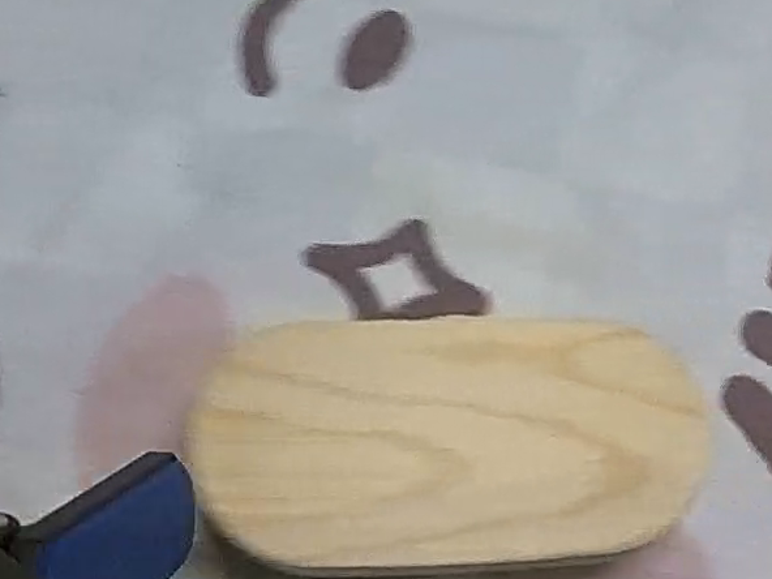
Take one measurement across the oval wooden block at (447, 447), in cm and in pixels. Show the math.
True size ≈ 4.5 cm
Edges: (442, 318), (452, 569)
Size in the image = √((452 − 442)² + (569 − 318)²) = 251 px
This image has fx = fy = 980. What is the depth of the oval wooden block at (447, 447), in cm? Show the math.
Distance = focal length × true size ÷ size in the image = 980 × 4.5 ÷ 251 = 17.6 cm
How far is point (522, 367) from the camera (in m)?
0.173
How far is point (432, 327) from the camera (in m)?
0.174
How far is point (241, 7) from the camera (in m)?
0.217
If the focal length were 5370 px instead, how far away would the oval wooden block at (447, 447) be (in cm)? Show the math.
Distance = focal length × true size ÷ size in the image = 5370 × 4.5 ÷ 251 = 96.3 cm
